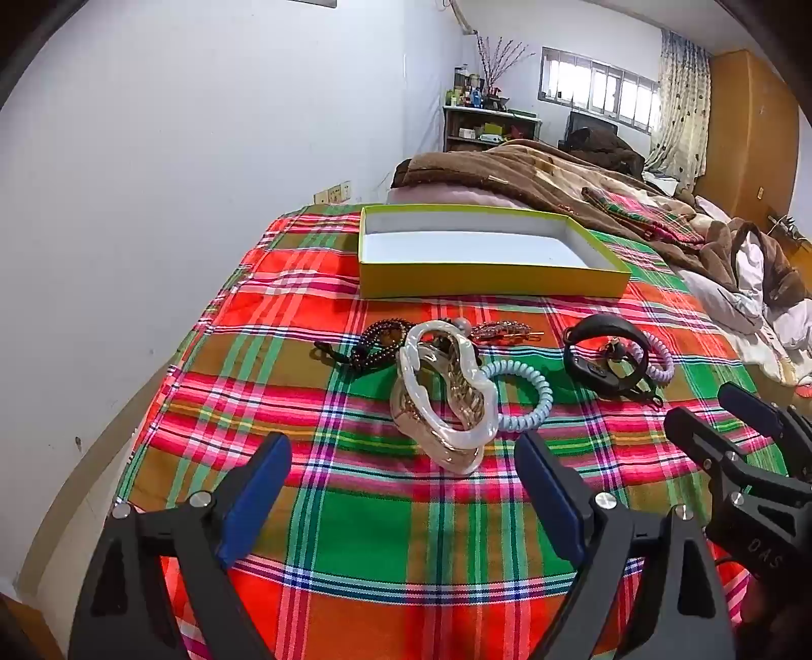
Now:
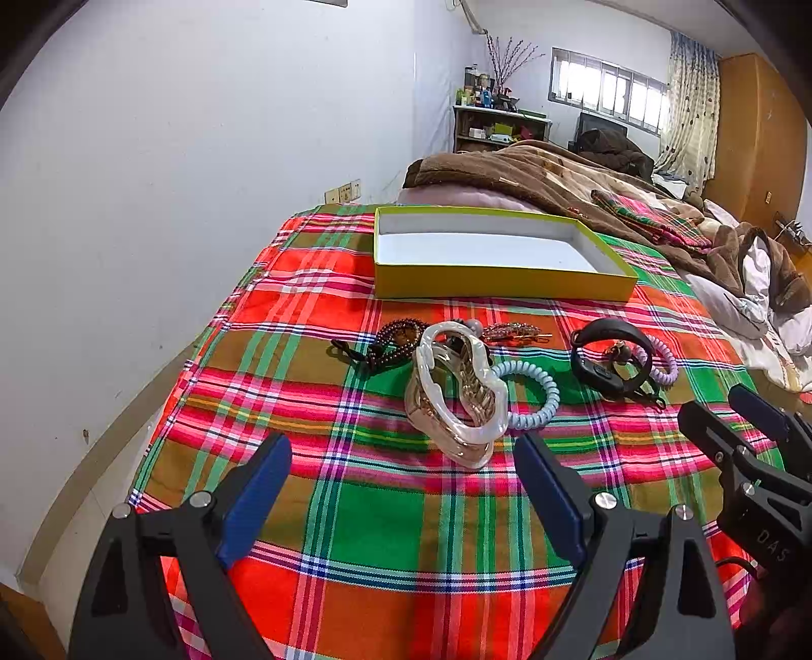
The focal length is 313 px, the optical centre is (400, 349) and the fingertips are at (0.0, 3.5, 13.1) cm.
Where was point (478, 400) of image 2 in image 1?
[467, 402]
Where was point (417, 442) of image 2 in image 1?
[403, 447]
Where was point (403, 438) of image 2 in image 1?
[389, 444]
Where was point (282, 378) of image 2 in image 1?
[265, 382]
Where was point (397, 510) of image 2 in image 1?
[383, 519]
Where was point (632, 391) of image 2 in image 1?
[628, 389]
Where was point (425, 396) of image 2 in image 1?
[410, 399]
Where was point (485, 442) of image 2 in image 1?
[474, 446]
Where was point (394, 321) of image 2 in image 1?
[379, 321]
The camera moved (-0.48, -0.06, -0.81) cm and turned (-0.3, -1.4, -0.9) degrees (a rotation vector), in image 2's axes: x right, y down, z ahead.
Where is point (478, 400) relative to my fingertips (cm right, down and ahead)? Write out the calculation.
Same point in image 1: (467, 402)
Lens distortion: small
Corrected for the turn = (467, 402) rotated by (0.3, 1.4, 0.9) degrees = (474, 402)
Shift in x = 474 - 478 = -4 px, too small to triangulate
Estimated depth: about 18.1 cm
Right of the camera = (x - centre x) * depth / focal length = (478 - 400) * 18.1 / 313 = 4.5 cm
Down from the camera = (y - centre y) * depth / focal length = (400 - 349) * 18.1 / 313 = 2.9 cm
From the fingertips = (right, down, depth) - fingertips = (4.5, 2.9, 18.1) - (0.0, 3.5, 13.1) = (4.5, -0.6, 5.0) cm
Would closing now pinch that exact spot? no
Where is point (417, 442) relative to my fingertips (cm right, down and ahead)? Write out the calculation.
Same point in image 1: (403, 447)
Lens distortion: small
Corrected for the turn = (403, 447) rotated by (0.3, 1.4, 0.9) degrees = (409, 445)
Shift in x = 409 - 417 = -8 px, too small to triangulate
Estimated depth: about 17.7 cm
Right of the camera = (x - centre x) * depth / focal length = (417 - 400) * 17.7 / 313 = 1.0 cm
Down from the camera = (y - centre y) * depth / focal length = (442 - 349) * 17.7 / 313 = 5.3 cm
From the fingertips = (right, down, depth) - fingertips = (1.0, 5.3, 17.7) - (0.0, 3.5, 13.1) = (1.0, 1.8, 4.6) cm
Would closing now pinch that exact spot? no
